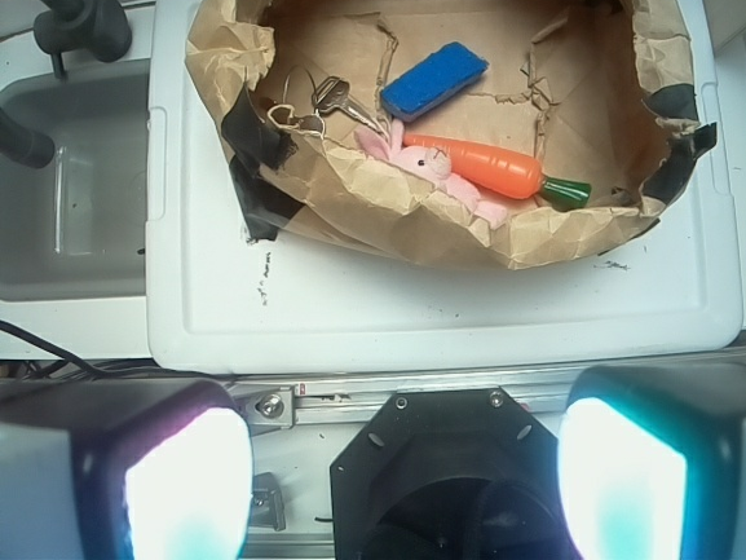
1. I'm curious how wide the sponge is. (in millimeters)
31
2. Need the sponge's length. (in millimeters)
72
